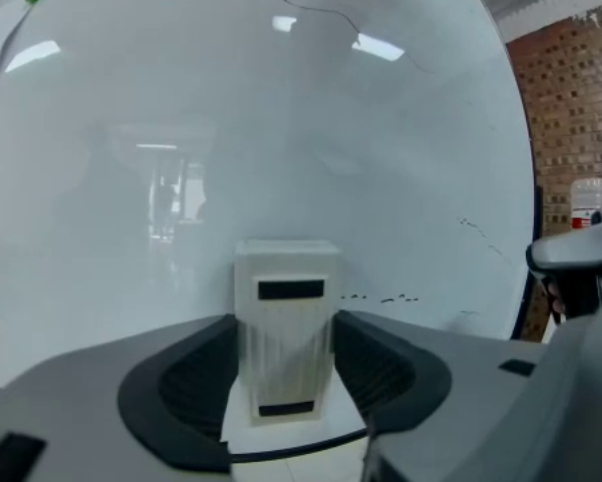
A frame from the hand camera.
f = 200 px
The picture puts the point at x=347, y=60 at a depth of 125 mm.
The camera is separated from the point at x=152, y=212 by 106 mm.
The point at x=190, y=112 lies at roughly 101 mm from the camera.
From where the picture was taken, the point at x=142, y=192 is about 101 mm away.
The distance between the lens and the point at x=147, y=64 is 84 mm.
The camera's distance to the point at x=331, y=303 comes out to 100 mm.
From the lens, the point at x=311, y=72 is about 119 mm away.
